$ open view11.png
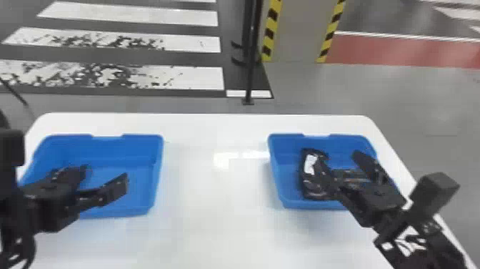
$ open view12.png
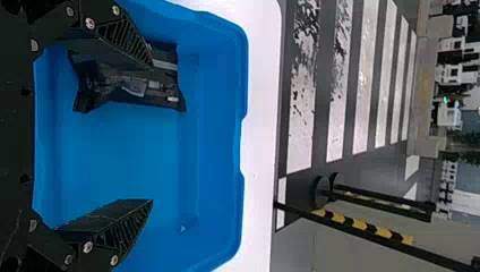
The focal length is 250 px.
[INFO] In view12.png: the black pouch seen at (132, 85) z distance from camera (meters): 0.27
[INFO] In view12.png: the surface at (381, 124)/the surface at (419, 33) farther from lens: surface at (419, 33)
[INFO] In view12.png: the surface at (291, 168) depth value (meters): 2.03
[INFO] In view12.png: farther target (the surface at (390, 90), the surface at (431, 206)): surface at (390, 90)
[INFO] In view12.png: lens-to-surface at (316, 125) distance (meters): 2.27
